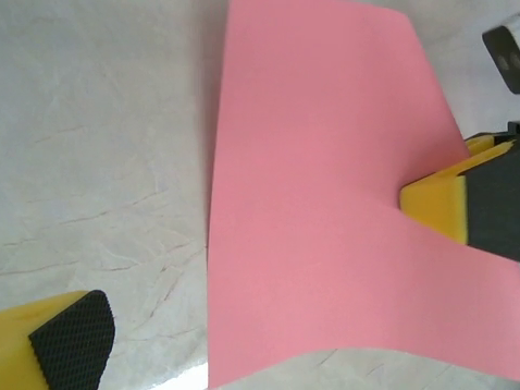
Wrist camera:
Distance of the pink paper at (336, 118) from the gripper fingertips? 5.6 inches.
